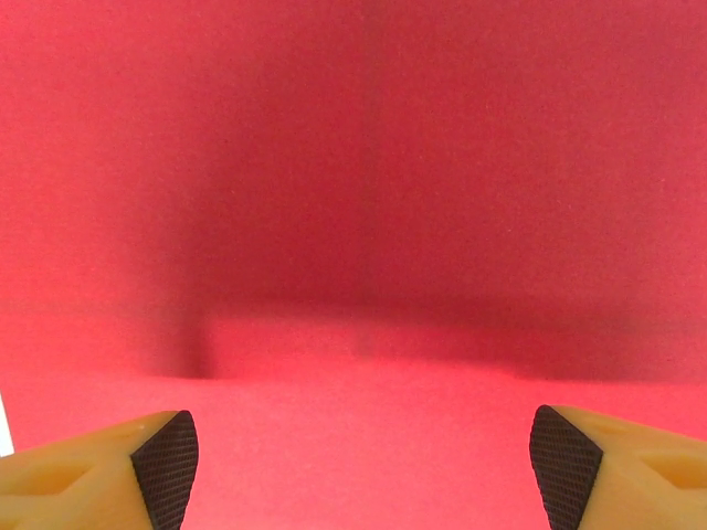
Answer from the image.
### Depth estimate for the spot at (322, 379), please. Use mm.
109 mm

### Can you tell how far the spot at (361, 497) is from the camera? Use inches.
4.7 in

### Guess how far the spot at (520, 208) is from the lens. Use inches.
3.8 in

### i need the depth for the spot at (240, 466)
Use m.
0.117 m

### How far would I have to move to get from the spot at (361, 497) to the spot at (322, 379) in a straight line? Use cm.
3.7 cm

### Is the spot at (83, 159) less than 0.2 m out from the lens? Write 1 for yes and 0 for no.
1

